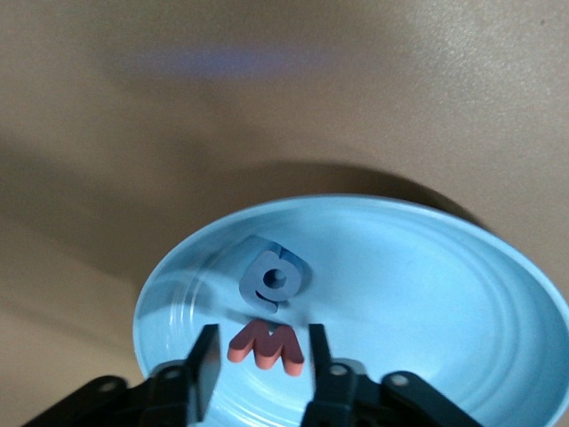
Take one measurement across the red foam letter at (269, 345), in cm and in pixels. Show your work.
Real size ≈ 3.4 cm
Endpoints: (233, 338), (303, 353)
Apparent size = √((303 - 233)² + (353 - 338)²) = 72 px
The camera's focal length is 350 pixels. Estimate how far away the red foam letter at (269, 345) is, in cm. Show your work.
Depth = focal length · real size / apparent size = 350 · 3.4 / 72 = 16.5 cm
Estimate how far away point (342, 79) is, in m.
0.12
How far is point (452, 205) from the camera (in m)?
0.14
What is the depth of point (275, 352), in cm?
15.9
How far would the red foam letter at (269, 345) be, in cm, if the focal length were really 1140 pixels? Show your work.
Depth = focal length · real size / apparent size = 1140 · 3.4 / 72 = 53.8 cm
